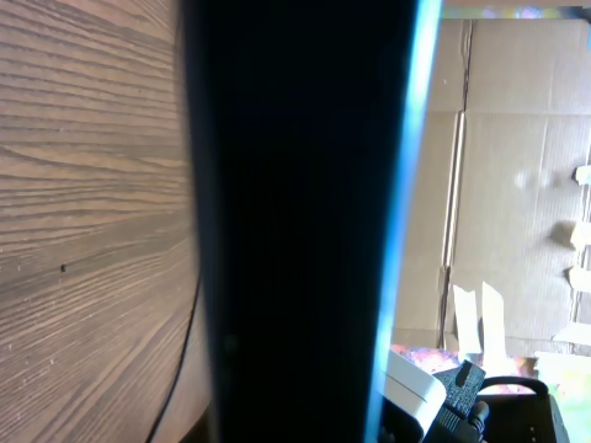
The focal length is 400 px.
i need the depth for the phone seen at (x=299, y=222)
The depth is 5.8 centimetres.
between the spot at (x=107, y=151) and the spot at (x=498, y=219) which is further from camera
The spot at (x=498, y=219) is deeper.
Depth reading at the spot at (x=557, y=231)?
About 99.3 centimetres from the camera.
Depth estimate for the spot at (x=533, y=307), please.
It's roughly 102.3 centimetres from the lens.
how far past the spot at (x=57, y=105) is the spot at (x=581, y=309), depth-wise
My estimate is 76.9 centimetres.
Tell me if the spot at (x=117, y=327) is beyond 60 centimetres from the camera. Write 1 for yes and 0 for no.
0
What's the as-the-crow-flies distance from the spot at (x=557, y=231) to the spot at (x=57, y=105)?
Straight line: 109.6 centimetres.
